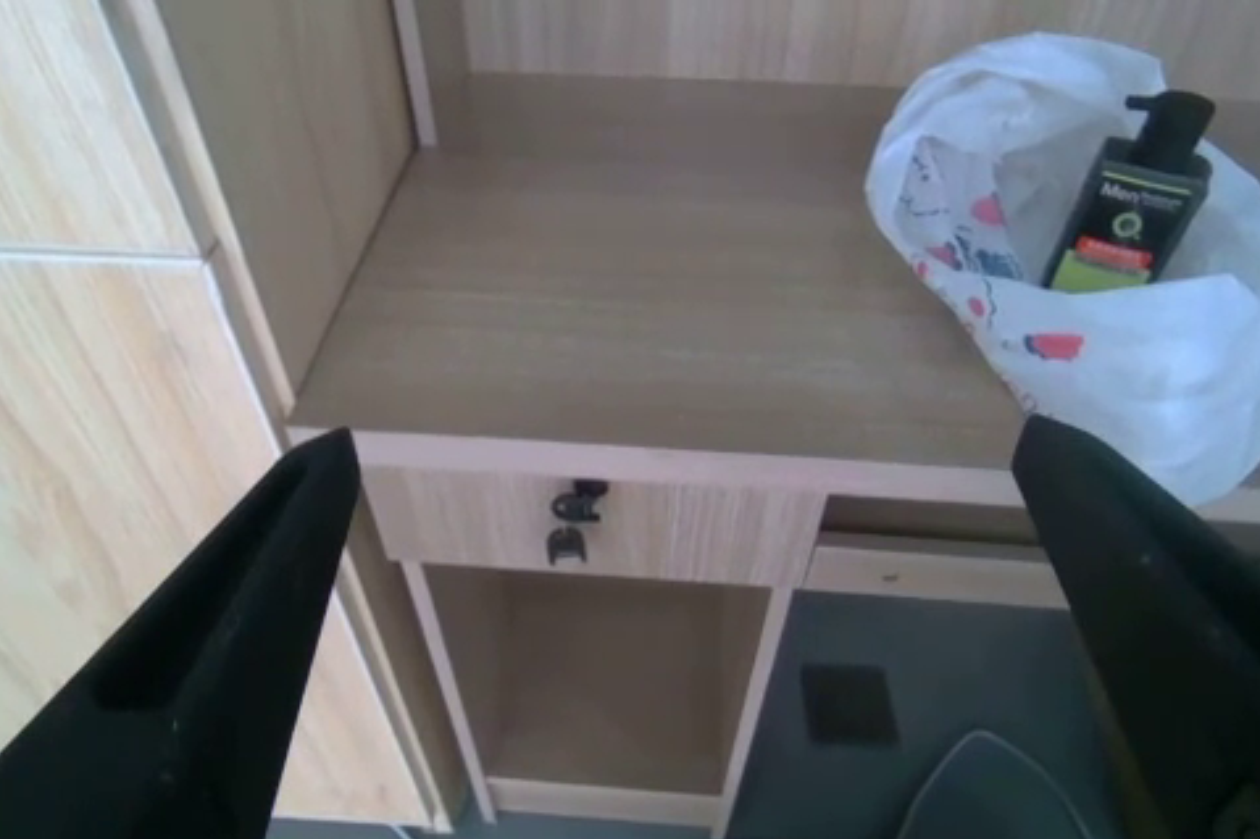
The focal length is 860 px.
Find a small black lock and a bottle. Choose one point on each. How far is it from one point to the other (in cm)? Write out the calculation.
Small black lock: at (564, 543), depth ≈ 53.4 cm
Bottle: at (1148, 180), depth ≈ 49.4 cm
Difference across the image ≈ 40.2 cm
Depth difference = 53.4 − 49.4 = 4.0 cm
Distance = √(difference across the image² + depth difference²) = √(40.2² + 4.0²) = 40.4 cm
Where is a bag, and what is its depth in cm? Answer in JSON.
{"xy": [1142, 364], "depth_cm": 39.7}
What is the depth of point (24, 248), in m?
0.401
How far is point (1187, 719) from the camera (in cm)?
8.9
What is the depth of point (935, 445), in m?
0.477
